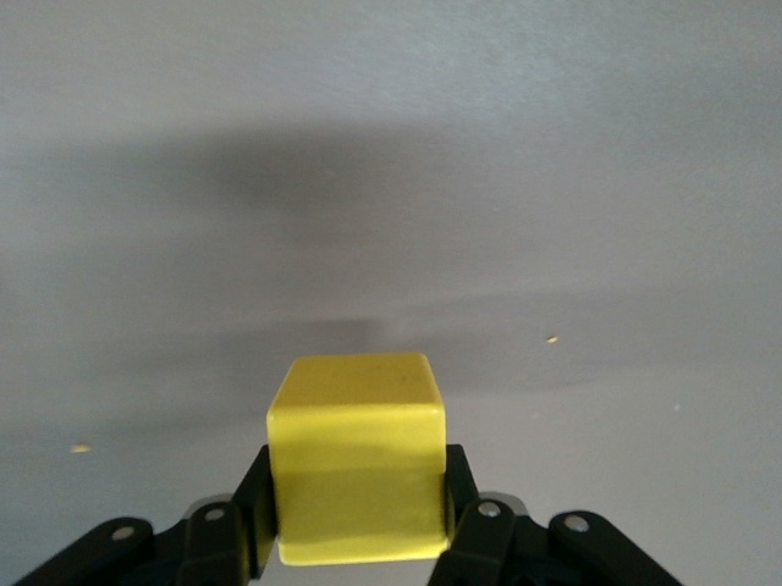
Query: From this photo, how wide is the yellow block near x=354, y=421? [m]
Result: 0.049 m
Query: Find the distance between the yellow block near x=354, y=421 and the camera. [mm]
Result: 132 mm
